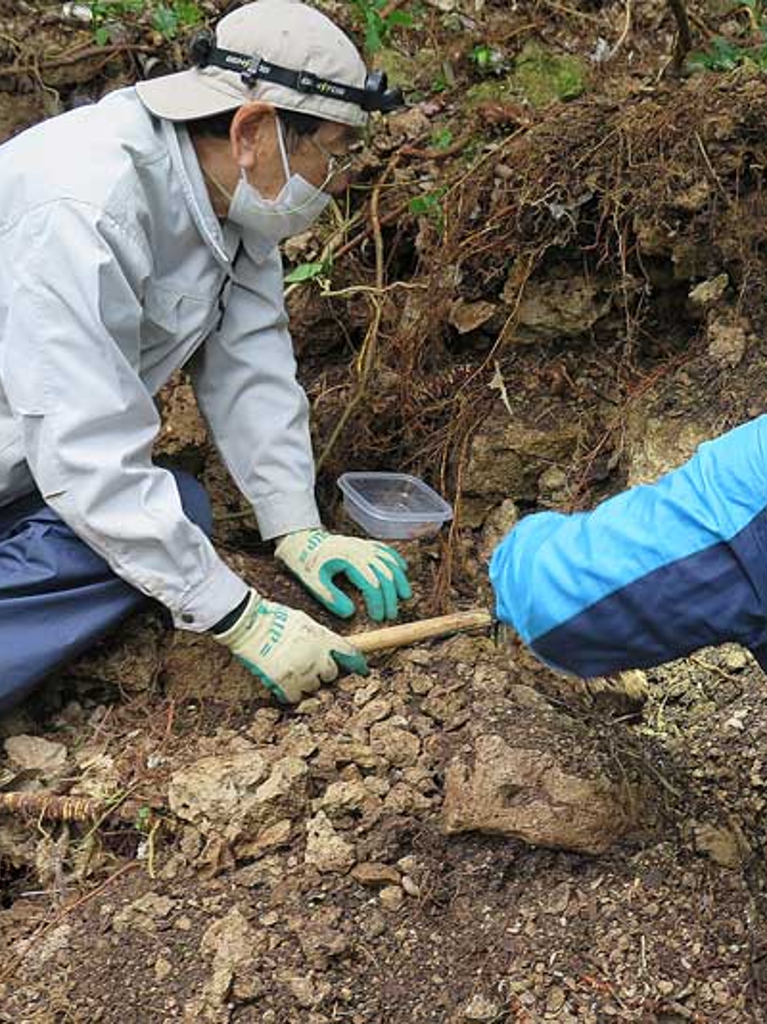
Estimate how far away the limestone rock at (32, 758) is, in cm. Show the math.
Edge pixels: (4, 751), (69, 762)
Actual size ≈ 14.9 cm
Size in the image = √((69 - 4)² + (762 - 751)²) = 66 px
Focal length ≈ 1100 px
Distance = focal length · actual size / size in the image = 1100 · 14.9 / 66 = 248.3 cm
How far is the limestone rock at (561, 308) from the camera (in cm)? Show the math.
Edge pixels: (511, 318), (611, 300)
Actual size ≈ 30.3 cm
Size in the image = √((611 - 511)² + (318 - 300)²) = 102 px
Distance = focal length · actual size / size in the image = 1100 · 30.3 / 102 = 326.8 cm
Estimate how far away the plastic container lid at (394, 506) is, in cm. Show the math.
Edge pixels: (343, 506), (451, 506)
Actual size ≈ 31.2 cm
Size in the image = 451 - 343 = 108 px
Distance = focal length · actual size / size in the image = 1100 · 31.2 / 108 = 317.8 cm
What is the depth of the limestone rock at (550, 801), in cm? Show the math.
Edge pixels: (444, 778), (635, 807)
Actual size ≈ 38.7 cm
Size in the image = √((635 - 444)² + (807 - 778)²) = 193 px
Distance = focal length · actual size / size in the image = 1100 · 38.7 / 193 = 220.6 cm
